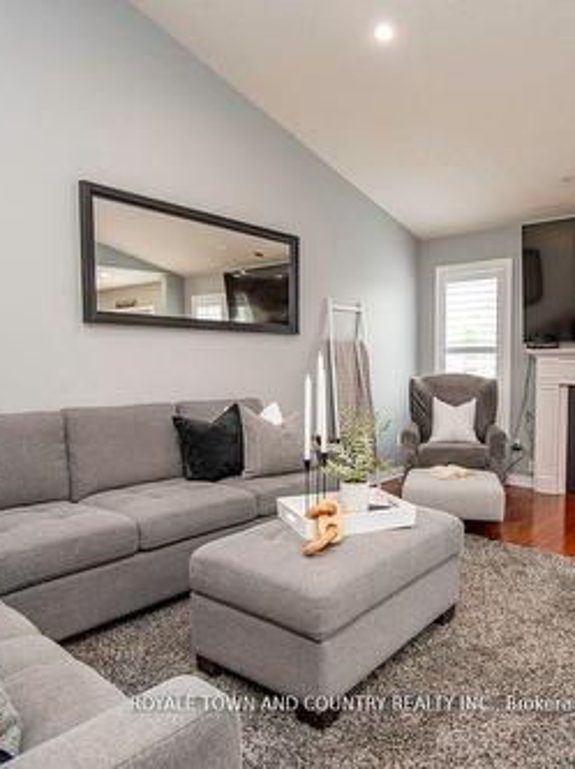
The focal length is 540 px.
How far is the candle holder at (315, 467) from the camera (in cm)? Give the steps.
Endpoints: (314, 434), (314, 506)
True size: about 30.3 cm
Size in the image = 506 - 434 = 72 px
Depth = focal length * true size / size in the image = 540 * 30.3 / 72 = 227.2 cm
